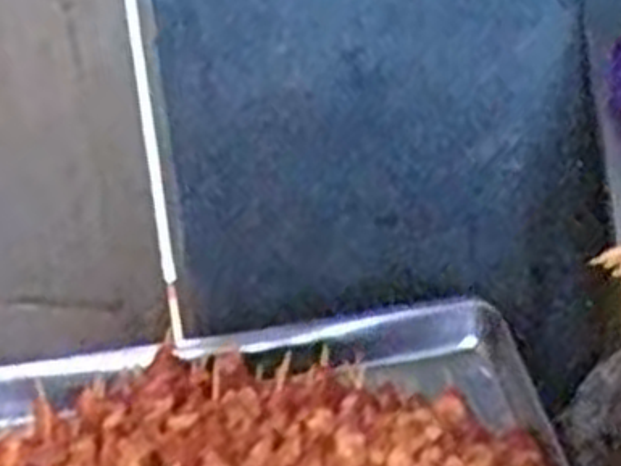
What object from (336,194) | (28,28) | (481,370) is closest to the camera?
(481,370)

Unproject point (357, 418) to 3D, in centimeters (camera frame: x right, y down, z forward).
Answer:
(3.1, 12.1, 77.3)

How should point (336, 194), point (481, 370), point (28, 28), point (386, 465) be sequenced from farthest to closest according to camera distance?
point (28, 28) > point (336, 194) > point (481, 370) > point (386, 465)

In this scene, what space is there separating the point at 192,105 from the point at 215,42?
0.249 ft

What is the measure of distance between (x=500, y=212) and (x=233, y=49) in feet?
0.987

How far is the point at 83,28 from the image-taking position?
125.2 centimetres

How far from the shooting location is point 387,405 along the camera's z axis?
793 millimetres

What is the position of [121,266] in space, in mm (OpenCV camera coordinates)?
(-216, 38, 1382)

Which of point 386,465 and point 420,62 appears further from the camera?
point 420,62

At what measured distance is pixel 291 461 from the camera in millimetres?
738

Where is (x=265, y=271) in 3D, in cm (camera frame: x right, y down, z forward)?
(-4.5, 3.9, 119.9)

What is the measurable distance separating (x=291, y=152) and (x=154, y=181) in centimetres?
20.3

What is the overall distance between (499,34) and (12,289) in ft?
2.224

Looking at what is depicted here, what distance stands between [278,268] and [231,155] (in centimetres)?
12.4

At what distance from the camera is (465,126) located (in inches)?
43.77

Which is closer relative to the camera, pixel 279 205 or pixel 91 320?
pixel 279 205

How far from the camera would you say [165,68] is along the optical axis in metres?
1.169

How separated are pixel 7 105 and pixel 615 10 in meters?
0.697

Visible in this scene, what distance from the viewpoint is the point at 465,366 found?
91.4 centimetres

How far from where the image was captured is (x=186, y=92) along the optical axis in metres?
1.164

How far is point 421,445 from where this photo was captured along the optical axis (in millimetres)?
766

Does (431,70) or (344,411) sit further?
(431,70)

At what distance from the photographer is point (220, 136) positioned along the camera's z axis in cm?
117.0
